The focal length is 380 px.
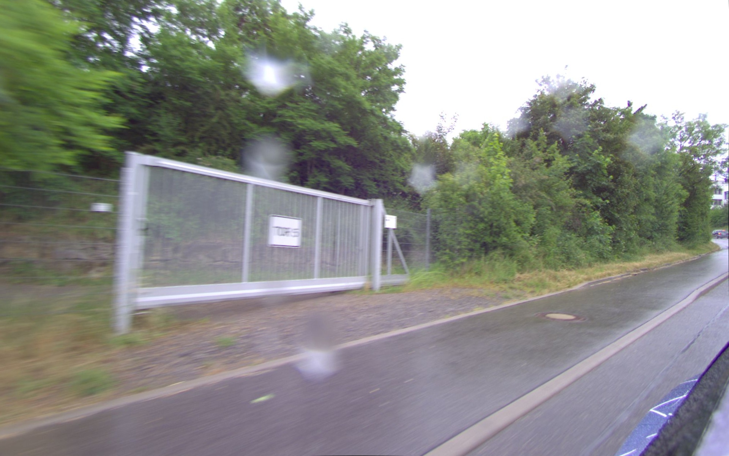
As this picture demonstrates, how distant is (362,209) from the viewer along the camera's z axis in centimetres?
896

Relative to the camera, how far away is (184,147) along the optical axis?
12.7 metres

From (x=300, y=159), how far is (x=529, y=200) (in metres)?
8.70

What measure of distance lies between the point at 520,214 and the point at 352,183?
25.0 feet

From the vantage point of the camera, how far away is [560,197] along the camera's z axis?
12.7 meters

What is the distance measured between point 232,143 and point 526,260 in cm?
1007

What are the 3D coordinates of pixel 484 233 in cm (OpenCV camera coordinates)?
(367, 28, 1107)

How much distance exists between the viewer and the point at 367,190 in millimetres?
17191

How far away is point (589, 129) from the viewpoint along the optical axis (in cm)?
1576

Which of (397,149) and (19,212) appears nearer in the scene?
(19,212)

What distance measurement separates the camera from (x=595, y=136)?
15133 mm

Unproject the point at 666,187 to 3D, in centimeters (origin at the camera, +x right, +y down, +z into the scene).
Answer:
(1720, -192, 2115)

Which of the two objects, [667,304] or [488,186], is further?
[488,186]

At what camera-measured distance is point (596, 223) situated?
14560 mm

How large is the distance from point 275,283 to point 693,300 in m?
9.06

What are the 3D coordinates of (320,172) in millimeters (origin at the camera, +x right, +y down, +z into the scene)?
(-1578, -1983, 15309)

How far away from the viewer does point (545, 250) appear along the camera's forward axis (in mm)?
11676

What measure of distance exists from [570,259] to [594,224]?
3.40 m

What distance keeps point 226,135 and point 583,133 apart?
14266 mm

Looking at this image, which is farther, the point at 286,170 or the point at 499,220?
the point at 286,170

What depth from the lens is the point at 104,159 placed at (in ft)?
36.2

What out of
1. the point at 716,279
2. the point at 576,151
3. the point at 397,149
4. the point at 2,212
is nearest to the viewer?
the point at 2,212

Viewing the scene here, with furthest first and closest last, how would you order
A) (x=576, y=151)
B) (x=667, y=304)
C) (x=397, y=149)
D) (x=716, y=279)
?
(x=576, y=151) → (x=397, y=149) → (x=716, y=279) → (x=667, y=304)
